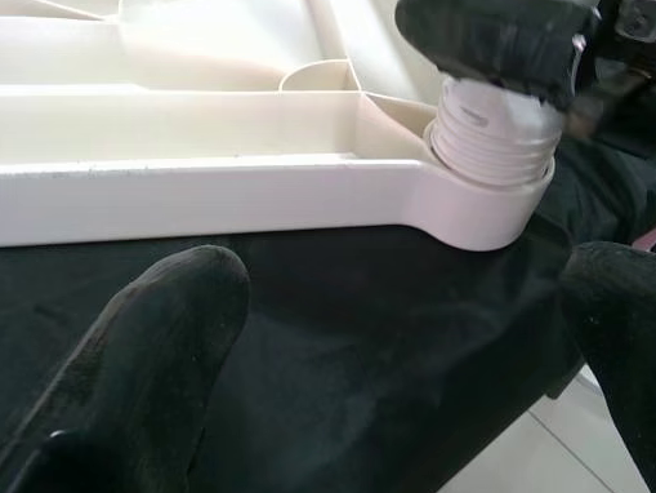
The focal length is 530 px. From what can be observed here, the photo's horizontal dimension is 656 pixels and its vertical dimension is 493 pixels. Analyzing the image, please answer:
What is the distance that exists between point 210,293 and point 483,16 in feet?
0.316

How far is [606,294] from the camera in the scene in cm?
8.2

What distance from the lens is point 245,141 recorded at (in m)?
0.192

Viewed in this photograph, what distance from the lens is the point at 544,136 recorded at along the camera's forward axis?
0.144 metres

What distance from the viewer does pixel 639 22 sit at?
0.431 ft

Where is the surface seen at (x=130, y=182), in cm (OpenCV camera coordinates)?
(-5.8, -1.9, 15.6)

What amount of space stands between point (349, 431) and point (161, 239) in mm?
87

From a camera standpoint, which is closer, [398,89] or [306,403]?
[306,403]

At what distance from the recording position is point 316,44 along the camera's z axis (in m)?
0.274

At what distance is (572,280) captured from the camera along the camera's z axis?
3.66 inches

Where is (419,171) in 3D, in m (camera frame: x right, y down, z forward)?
(0.029, -0.024, 0.163)

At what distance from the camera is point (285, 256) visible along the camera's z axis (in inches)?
6.94

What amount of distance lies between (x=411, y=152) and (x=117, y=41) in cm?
13.7

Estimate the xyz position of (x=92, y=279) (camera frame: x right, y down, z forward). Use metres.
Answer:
(-0.072, 0.010, 0.162)

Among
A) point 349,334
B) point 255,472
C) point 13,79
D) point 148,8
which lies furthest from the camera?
point 148,8

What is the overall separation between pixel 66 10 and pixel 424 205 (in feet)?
0.573

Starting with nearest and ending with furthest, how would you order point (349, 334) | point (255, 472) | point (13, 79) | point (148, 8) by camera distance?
point (255, 472) → point (349, 334) → point (13, 79) → point (148, 8)

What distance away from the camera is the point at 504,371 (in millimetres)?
160

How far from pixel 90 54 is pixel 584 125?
19.4 centimetres

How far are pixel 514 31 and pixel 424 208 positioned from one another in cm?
6.6

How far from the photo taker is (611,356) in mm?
80

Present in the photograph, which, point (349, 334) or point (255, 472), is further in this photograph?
point (349, 334)

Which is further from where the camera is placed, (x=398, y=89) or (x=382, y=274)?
(x=398, y=89)
